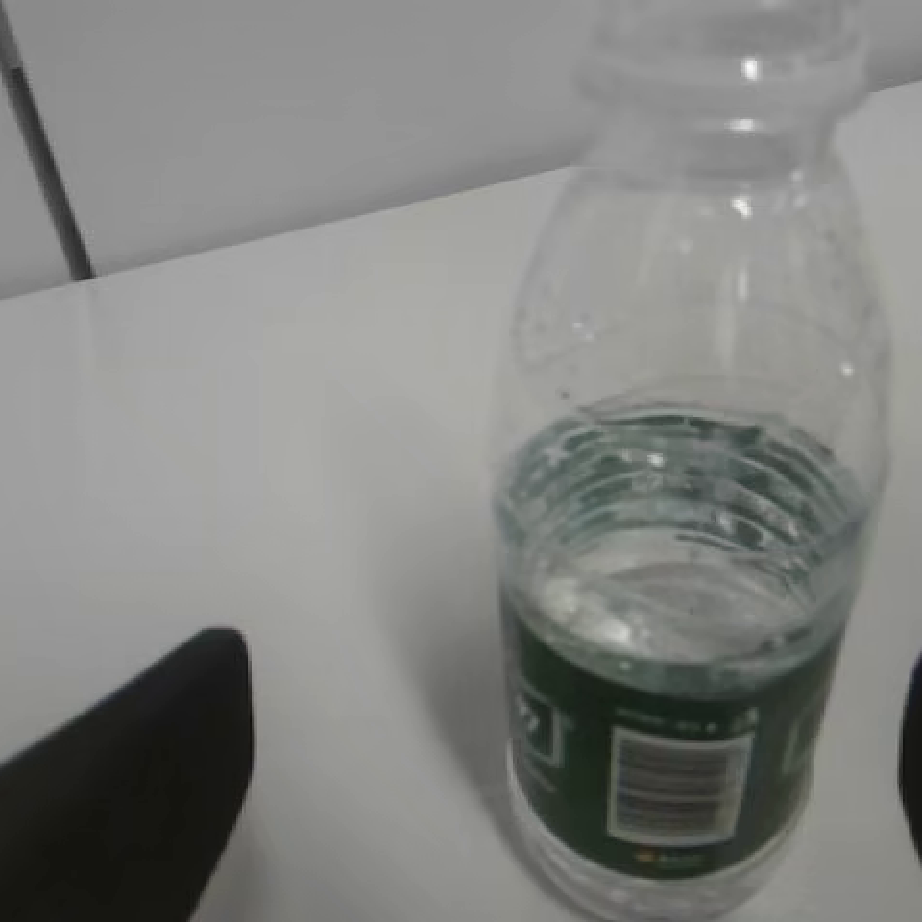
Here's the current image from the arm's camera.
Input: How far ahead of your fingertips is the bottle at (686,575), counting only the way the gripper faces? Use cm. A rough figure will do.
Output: Around 2 cm
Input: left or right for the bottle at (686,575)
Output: Right
